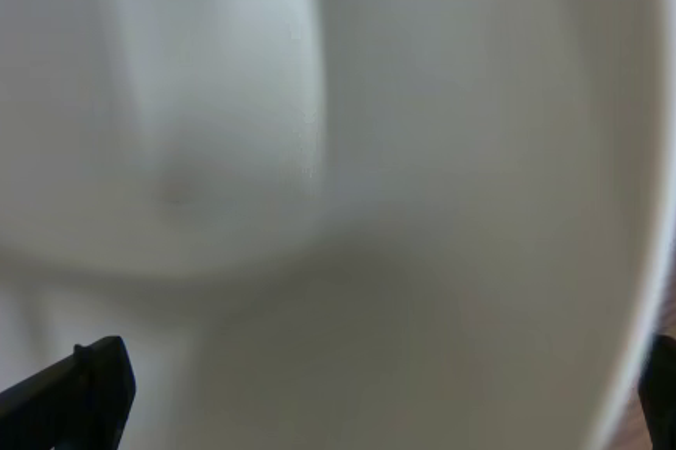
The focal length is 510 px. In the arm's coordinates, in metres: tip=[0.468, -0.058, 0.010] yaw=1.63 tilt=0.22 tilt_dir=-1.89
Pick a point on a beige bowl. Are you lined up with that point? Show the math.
Beige bowl: at (394, 215)
Going straight down, the gripper lands at: (389, 315)
Offset right in the picture ≈ 0.000 m
Offset up in the picture ≈ 0.024 m
Picture right, in the arm's axes = (cos(yaw), sin(yaw)) = (cos(1.63), sin(1.63)) = (-0.059, 0.998)
Picture up, in the arm's axes = (-sin(yaw), cos(yaw)) = (-0.998, -0.059)
Move = offset right × picture right + offset up × picture up = 0.000 × (-0.059, 0.998) + 0.024 × (-0.998, -0.059) = (-0.024, -0.001) m
Goal = tip + move = (0.468, -0.058) + (-0.024, -0.001) = (0.444, -0.059) m
Length of the move = √((-0.024)² + (-0.001)²) = 0.024 m
Lined up (within 0.02 m)? 0.024 ≥ 0.02, so no
